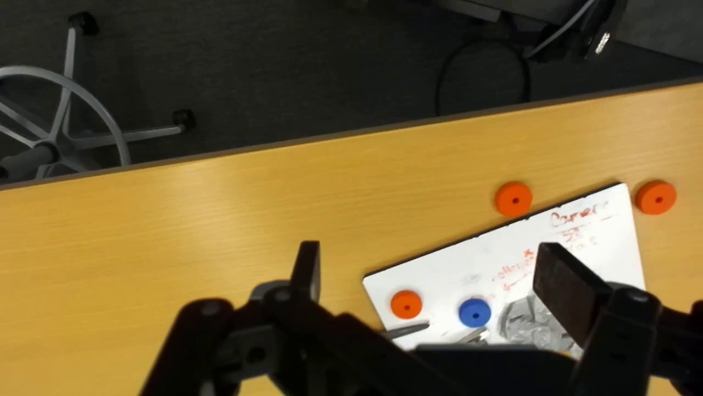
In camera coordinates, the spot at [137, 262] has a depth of 48.1 centimeters.
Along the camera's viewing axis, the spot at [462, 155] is 41.9 centimeters out.
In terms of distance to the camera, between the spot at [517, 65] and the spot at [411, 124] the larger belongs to the spot at [517, 65].
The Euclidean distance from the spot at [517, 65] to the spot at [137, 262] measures 127.3 centimeters.
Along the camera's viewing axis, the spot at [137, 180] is 44.0 centimeters out.
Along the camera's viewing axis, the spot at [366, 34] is 131.0 centimeters out.
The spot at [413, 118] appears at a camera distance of 140.5 centimeters.
